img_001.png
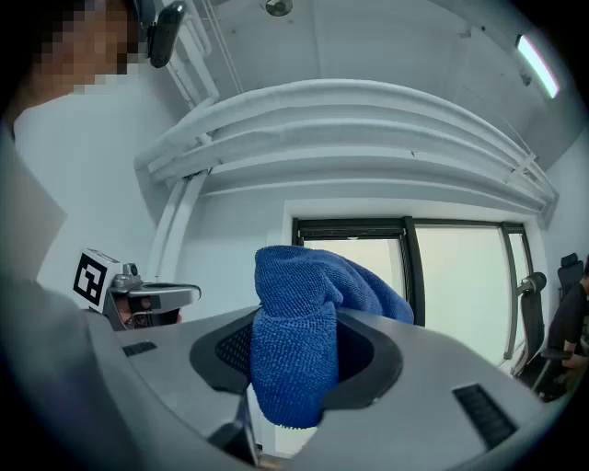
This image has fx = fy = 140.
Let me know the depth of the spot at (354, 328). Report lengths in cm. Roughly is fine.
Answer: 6
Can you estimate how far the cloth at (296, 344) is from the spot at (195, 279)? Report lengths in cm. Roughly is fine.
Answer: 100
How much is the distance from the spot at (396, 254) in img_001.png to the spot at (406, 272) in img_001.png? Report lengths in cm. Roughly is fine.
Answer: 17
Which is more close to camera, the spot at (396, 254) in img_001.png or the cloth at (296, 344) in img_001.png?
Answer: cloth at (296, 344) in img_001.png
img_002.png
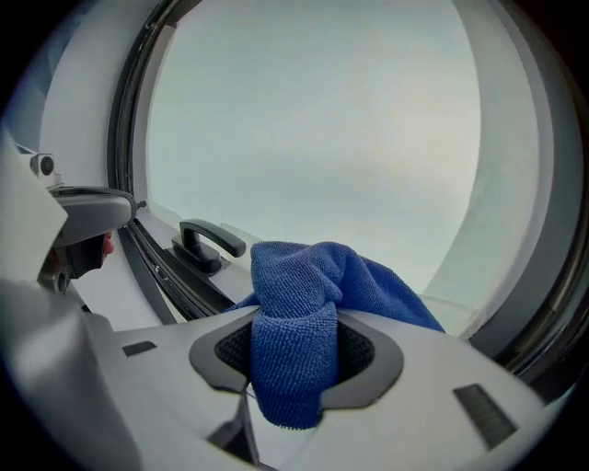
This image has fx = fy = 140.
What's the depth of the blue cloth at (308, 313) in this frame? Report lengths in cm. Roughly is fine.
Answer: 7
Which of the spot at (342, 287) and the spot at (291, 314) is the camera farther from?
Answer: spot at (342, 287)
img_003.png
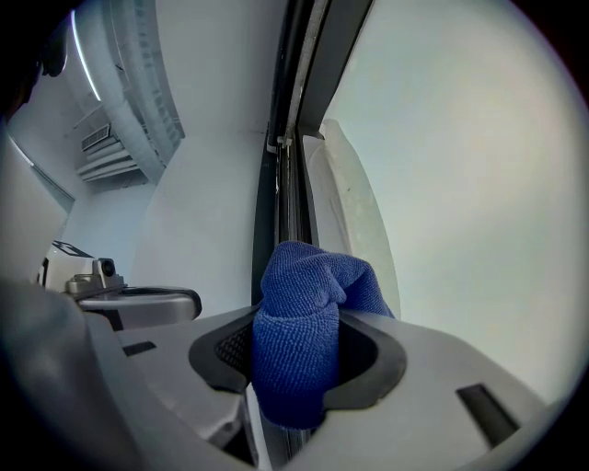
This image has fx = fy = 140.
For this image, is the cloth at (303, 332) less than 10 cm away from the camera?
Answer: Yep
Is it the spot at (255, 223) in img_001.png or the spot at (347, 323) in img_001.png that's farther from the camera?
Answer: spot at (255, 223) in img_001.png
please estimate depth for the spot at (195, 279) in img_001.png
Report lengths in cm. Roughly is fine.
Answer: 78
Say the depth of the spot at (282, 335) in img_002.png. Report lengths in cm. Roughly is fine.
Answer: 6
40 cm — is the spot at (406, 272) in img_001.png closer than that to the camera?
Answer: Nope
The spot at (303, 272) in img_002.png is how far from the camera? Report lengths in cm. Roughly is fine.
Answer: 9
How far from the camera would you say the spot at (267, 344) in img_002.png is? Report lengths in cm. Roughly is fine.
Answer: 6
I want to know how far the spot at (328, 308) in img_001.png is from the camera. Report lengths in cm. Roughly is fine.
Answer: 8
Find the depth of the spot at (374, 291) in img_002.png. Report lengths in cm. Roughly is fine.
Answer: 9
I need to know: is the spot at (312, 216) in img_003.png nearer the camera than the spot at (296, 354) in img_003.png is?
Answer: Nope
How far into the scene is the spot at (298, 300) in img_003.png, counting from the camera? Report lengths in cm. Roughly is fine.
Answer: 8
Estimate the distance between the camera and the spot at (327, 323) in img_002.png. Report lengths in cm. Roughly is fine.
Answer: 7
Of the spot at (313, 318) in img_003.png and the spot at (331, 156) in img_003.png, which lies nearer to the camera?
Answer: spot at (313, 318) in img_003.png
